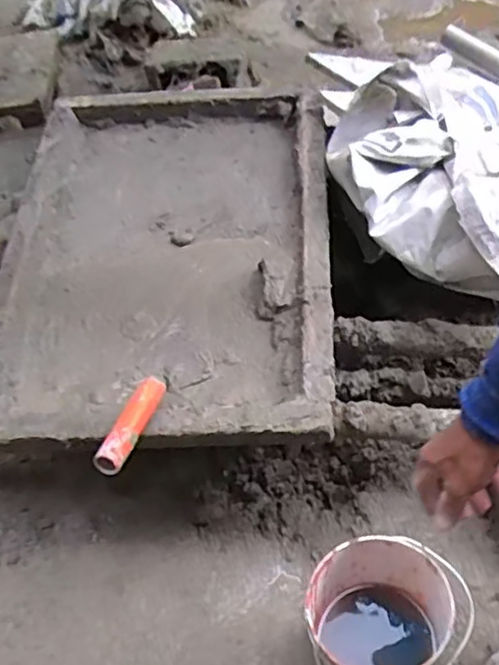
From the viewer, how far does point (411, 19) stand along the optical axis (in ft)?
6.872

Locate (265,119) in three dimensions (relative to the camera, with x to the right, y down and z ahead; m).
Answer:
(0.032, -0.387, 1.237)

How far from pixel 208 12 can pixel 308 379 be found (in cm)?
178.6

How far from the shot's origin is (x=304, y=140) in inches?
44.56

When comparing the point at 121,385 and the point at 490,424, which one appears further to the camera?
the point at 121,385

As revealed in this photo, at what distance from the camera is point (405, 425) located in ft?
2.869

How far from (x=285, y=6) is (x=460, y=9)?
0.565 m

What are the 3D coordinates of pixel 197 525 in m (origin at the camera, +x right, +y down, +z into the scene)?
(-0.083, 0.308, 1.001)

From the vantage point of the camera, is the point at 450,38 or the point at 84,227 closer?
the point at 84,227

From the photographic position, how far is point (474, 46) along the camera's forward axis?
1646 mm

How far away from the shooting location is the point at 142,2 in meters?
2.094

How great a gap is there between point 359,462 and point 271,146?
0.588 metres

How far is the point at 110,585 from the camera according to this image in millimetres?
964

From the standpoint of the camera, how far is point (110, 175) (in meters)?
1.190

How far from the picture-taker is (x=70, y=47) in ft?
6.954

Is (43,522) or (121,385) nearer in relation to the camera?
(121,385)

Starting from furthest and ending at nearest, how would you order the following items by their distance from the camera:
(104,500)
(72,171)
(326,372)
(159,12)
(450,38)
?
(159,12) > (450,38) > (72,171) > (104,500) > (326,372)

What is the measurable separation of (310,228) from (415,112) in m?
0.236

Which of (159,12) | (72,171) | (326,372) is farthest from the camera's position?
(159,12)

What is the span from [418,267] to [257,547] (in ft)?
1.618

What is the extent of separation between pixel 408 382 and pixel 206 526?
0.389 m

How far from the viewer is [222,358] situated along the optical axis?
925mm

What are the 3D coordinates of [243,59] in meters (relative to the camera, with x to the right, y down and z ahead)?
(-0.013, -0.726, 1.833)
